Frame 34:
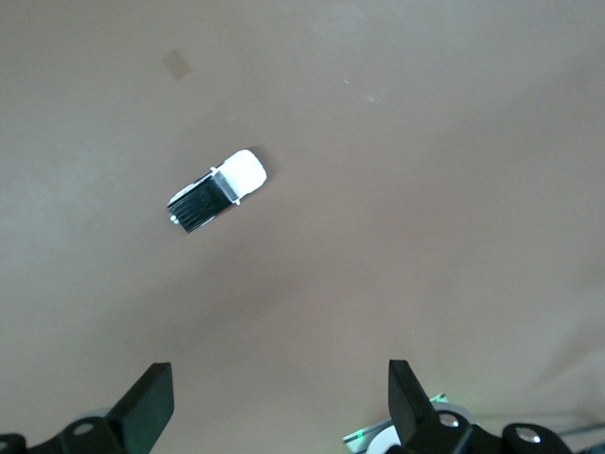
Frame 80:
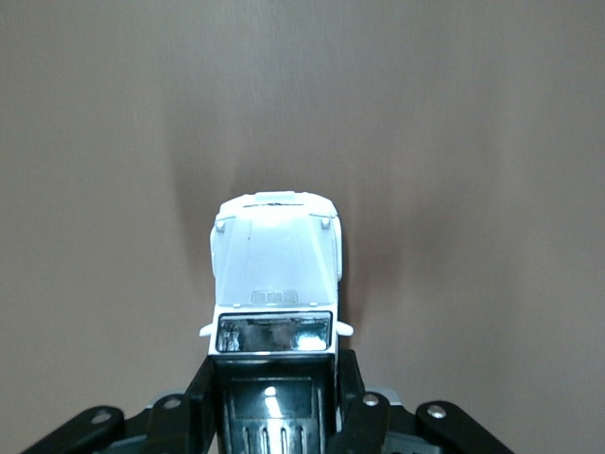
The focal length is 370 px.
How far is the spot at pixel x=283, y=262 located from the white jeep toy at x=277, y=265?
0.1 in
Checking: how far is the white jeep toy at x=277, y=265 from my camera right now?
5.5 in
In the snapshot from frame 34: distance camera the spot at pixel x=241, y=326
22.1 in
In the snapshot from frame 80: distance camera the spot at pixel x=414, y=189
6.1 in
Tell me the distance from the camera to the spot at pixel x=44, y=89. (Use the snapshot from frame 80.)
5.9 in
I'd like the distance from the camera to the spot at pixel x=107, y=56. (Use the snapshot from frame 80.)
5.8 in
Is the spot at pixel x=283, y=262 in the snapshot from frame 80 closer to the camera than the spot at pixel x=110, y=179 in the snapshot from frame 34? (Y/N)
Y
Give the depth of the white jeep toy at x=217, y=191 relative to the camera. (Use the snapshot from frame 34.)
18.0 in
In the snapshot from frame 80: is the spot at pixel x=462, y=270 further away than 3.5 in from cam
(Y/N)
Y
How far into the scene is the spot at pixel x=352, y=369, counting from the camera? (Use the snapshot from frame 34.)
23.5 in
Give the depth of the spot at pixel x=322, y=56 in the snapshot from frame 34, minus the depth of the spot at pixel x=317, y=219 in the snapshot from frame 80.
12.1 in
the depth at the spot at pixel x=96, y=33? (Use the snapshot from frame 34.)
16.7 in
